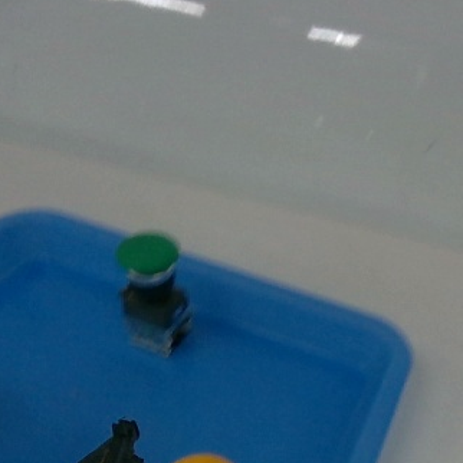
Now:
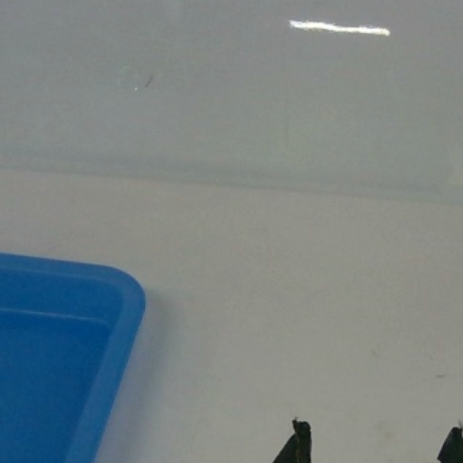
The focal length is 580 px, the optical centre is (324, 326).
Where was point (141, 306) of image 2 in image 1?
[407, 363]
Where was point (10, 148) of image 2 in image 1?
[290, 192]
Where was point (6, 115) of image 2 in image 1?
[295, 163]
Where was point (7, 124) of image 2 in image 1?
[294, 170]
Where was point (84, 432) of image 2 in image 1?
out of view
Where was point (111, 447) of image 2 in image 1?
out of view
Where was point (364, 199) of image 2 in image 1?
out of view
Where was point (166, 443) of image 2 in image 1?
out of view
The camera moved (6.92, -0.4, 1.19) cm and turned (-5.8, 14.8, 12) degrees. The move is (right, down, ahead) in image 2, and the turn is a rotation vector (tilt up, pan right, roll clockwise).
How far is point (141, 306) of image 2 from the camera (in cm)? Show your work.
Same point in image 1: (407, 363)
Lens distortion: small
With the camera's turn undone = (407, 363) rotated by (5.8, -14.8, -12) degrees = (257, 302)
Disparity in x = 257 - 141 = 116 px
Pixels from centre = 257 - 324 = -67 px
Depth = (focal length × move right - pixels from centre × move ahead) / disparity = (580 × 6.92 - (-67) × 1.19) / 116 = (4013.6 - (-79.73)) / 116 = 4093.33 / 116 = 35.3 cm
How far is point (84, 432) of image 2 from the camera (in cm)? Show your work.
Same point in image 1: out of view, so can't triangulate
Depth by eye ≈ 28.7 cm
